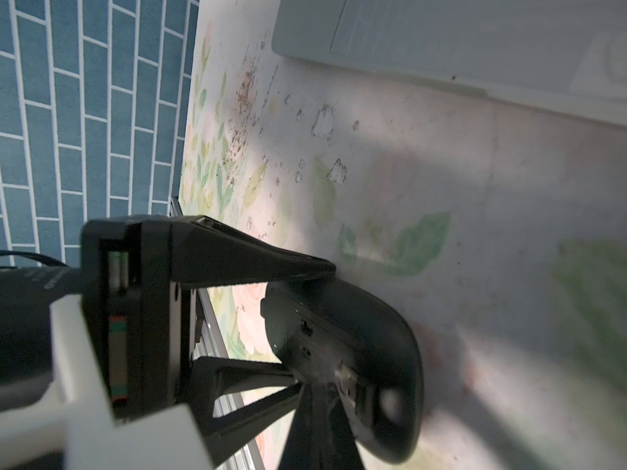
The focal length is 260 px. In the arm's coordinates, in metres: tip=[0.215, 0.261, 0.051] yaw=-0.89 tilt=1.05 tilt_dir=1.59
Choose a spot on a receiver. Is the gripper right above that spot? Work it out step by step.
Receiver: pixel (344, 376)
Where the gripper would land: (355, 380)
Error right in the picture ~ -0.006 m
Error up in the picture ~ 0.000 m
Picture right, in the arm's axes = (cos(yaw), sin(yaw)) = (cos(-0.89), sin(-0.89)) = (0.629, -0.777)
Picture up, in the arm's axes = (-sin(yaw), cos(yaw)) = (0.777, 0.629)
Move = error right * picture right + error up * picture up = -0.006 * (0.629, -0.777) + 0.000 * (0.777, 0.629) = (-0.004, 0.005) m
New position = tip + move = (0.215, 0.261) + (-0.004, 0.005) = (0.211, 0.266) m
Distance to move = sqrt((-0.004)**2 + 0.005**2) = 0.006 m
Lined up (within 0.02 m)? 0.006 < 0.02, so yes
